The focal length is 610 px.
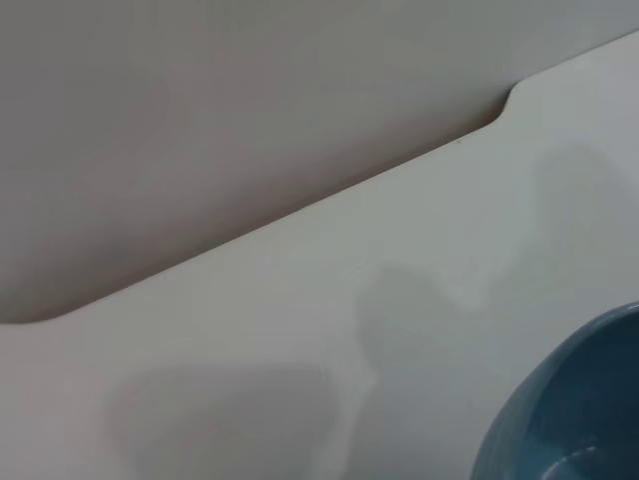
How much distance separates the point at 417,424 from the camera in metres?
0.292

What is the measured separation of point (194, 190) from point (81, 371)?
10.8 centimetres

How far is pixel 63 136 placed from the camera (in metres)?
0.261

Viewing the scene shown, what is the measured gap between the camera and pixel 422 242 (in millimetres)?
358

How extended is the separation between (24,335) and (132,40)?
6.12 inches

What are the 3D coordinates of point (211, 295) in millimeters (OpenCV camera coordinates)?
(-54, 28, 325)

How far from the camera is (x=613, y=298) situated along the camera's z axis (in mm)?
344

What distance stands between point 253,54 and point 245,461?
18.7 centimetres

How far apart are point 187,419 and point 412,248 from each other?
157 millimetres

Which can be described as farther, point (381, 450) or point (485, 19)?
point (485, 19)

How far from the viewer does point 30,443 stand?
27.3 cm

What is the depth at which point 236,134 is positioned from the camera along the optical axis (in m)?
0.319

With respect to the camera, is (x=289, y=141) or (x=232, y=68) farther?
(x=289, y=141)

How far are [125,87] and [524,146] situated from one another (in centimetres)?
26.9

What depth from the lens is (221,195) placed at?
0.347 meters

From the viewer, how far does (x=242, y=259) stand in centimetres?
34.0

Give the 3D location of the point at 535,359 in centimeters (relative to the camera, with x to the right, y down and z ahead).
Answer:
(11.6, 6.1, 31.8)

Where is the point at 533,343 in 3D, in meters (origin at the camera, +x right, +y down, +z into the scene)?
(0.116, 0.053, 0.323)

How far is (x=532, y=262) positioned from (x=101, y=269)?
9.62 inches

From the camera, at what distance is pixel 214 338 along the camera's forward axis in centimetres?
31.0

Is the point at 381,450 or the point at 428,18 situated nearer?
the point at 381,450
